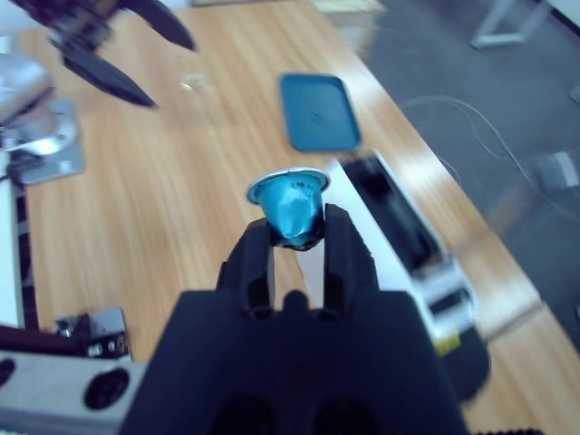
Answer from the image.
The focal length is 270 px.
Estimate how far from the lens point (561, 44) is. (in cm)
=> 272.0 centimetres
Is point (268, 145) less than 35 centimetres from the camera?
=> No
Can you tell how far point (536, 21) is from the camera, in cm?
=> 242.1 centimetres
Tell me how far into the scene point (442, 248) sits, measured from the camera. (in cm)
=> 26.6 centimetres
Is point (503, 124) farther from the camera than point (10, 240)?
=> Yes
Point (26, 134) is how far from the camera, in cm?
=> 43.4 centimetres
